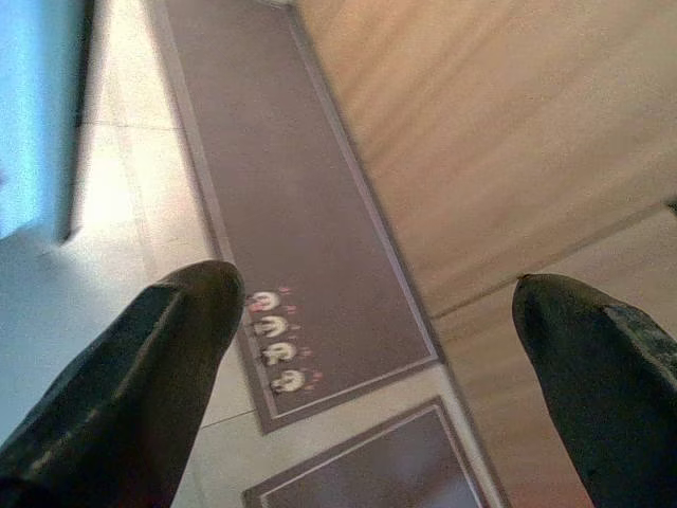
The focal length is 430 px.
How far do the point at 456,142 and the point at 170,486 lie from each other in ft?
3.123

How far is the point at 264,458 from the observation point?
70.7cm

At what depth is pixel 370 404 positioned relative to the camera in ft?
2.774

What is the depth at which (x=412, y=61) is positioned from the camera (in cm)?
101.0

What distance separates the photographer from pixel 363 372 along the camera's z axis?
868 millimetres

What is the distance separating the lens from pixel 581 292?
0.266 ft

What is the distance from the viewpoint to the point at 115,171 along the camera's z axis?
2.626ft

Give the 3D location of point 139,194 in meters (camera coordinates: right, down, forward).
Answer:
(-0.379, -0.105, 0.805)

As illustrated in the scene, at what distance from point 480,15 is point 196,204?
0.681 m

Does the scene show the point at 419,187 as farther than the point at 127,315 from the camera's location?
Yes

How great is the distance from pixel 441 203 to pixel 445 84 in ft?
0.864

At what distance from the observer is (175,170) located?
0.863 metres

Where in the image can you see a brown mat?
(285, 212)

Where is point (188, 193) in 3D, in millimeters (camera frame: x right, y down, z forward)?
(-302, -113, 854)

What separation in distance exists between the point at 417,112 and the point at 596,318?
3.326 ft

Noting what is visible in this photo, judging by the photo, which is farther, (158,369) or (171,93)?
(171,93)

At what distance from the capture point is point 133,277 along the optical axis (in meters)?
0.730

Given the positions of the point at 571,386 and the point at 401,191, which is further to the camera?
the point at 401,191
